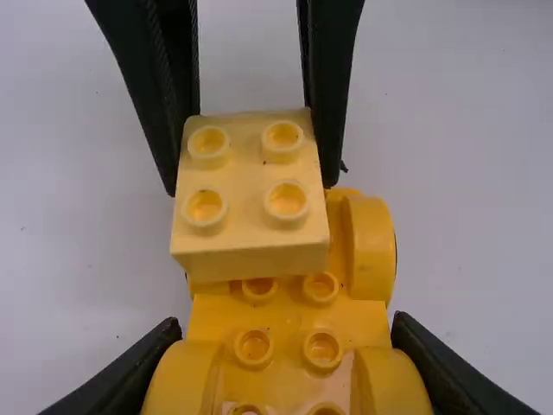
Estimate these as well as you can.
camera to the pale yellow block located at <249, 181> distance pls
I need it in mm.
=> 77 mm
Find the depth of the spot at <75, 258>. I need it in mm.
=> 125 mm
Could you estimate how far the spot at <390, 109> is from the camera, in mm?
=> 175 mm
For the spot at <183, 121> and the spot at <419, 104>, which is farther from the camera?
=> The spot at <419, 104>
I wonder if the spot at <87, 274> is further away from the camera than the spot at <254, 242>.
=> Yep
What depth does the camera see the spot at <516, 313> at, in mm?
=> 110 mm
